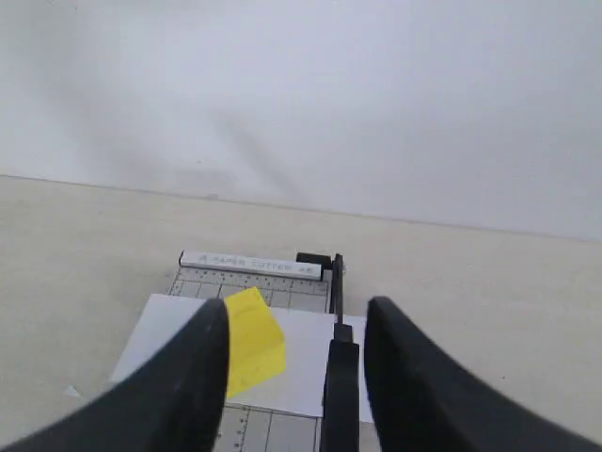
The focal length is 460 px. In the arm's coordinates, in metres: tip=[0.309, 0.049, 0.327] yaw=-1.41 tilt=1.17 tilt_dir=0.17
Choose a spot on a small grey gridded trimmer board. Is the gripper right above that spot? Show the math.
Small grey gridded trimmer board: at (249, 428)
Where the gripper would land: below the picture
Offset right in the picture ≈ -0.042 m
Offset up in the picture ≈ 0.093 m
Picture right, in the arm's axes = (cos(yaw), sin(yaw)) = (cos(-1.41), sin(-1.41)) = (0.160, -0.987)
Picture up, in the arm's axes = (-sin(yaw), cos(yaw)) = (0.987, 0.160)
Move = offset right × picture right + offset up × picture up = -0.042 × (0.160, -0.987) + 0.093 × (0.987, 0.160) = (0.085, 0.056) m
Target = tip + move = (0.309, 0.049) + (0.085, 0.056) = (0.394, 0.105) m
Length of the move = √(0.085² + 0.056²) = 0.102 m
Lined up (within 0.02 m)? 0.102 ≥ 0.02, so no
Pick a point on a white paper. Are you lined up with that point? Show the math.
White paper: at (293, 391)
Where the gripper would land: below the picture
Offset right in the picture ≈ -0.004 m
Offset up in the picture ≈ 0.125 m
Picture right, in the arm's axes = (cos(yaw), sin(yaw)) = (cos(-1.41), sin(-1.41)) = (0.160, -0.987)
Picture up, in the arm's axes = (-sin(yaw), cos(yaw)) = (0.987, 0.160)
Move = offset right × picture right + offset up × picture up = -0.004 × (0.160, -0.987) + 0.125 × (0.987, 0.160) = (0.123, 0.024) m
Target = tip + move = (0.309, 0.049) + (0.123, 0.024) = (0.432, 0.073) m
Length of the move = √(0.123² + 0.024²) = 0.125 m
Lined up (within 0.02 m)? 0.125 ≥ 0.02, so no
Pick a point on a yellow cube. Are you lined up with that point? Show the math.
Yellow cube: at (258, 346)
Where the gripper would land: below the picture
Offset right in the picture ≈ -0.033 m
Offset up in the picture ≈ 0.137 m
Picture right, in the arm's axes = (cos(yaw), sin(yaw)) = (cos(-1.41), sin(-1.41)) = (0.160, -0.987)
Picture up, in the arm's axes = (-sin(yaw), cos(yaw)) = (0.987, 0.160)
Move = offset right × picture right + offset up × picture up = -0.033 × (0.160, -0.987) + 0.137 × (0.987, 0.160) = (0.130, 0.054) m
Target = tip + move = (0.309, 0.049) + (0.130, 0.054) = (0.439, 0.103) m
Length of the move = √(0.130² + 0.054²) = 0.141 m
Lined up (within 0.02 m)? 0.141 ≥ 0.02, so no
